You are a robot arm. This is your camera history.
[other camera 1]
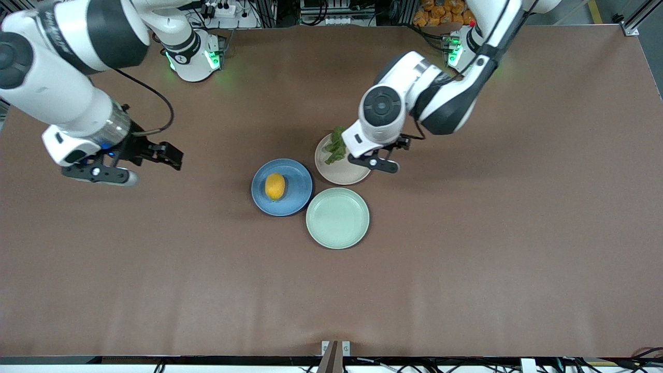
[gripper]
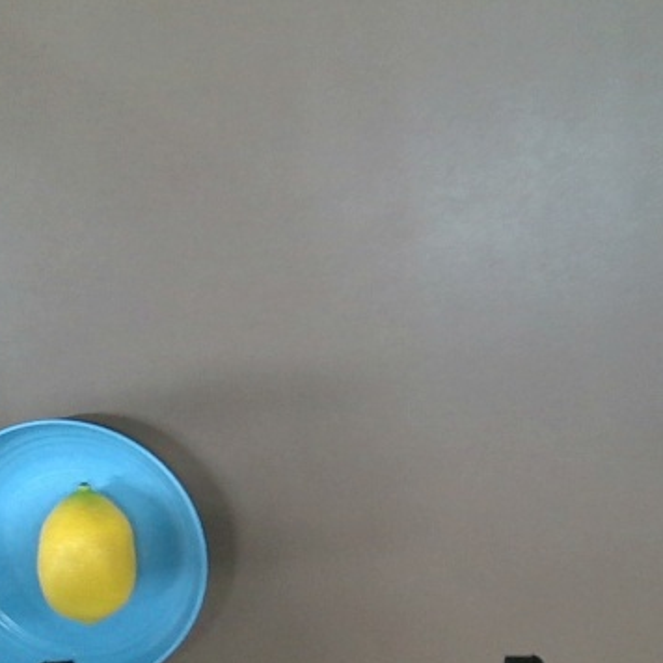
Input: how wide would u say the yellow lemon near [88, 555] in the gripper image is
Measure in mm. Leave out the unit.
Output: 74
